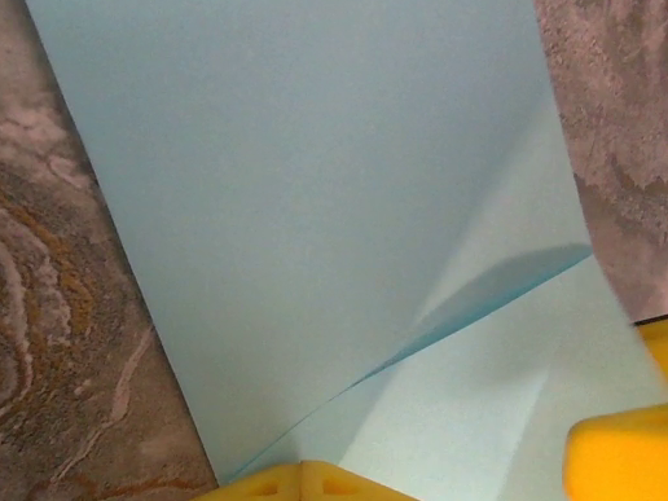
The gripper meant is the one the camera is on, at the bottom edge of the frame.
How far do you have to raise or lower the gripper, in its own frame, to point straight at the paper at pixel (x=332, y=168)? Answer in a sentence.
It's 0.054 m up.
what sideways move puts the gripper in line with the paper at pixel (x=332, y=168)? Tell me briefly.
0.006 m to the right.
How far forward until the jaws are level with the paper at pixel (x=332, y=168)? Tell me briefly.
Still 0.019 m.
